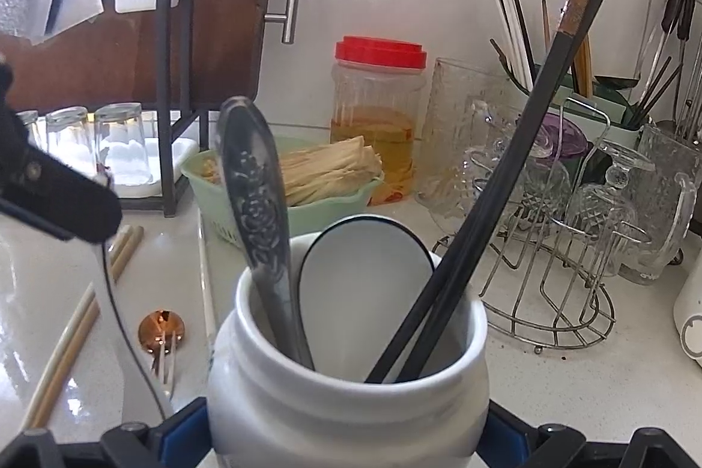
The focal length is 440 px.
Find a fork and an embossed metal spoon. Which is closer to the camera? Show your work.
Fork: pixel (165, 361), depth: about 25.5 cm
Embossed metal spoon: pixel (251, 203), depth: about 9.6 cm
Compare the depths: 9.6 < 25.5
Closer: embossed metal spoon
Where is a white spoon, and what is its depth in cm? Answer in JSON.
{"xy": [363, 280], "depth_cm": 12.2}
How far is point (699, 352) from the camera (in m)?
0.28
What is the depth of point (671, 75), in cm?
38.6
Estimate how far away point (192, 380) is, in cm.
24.8
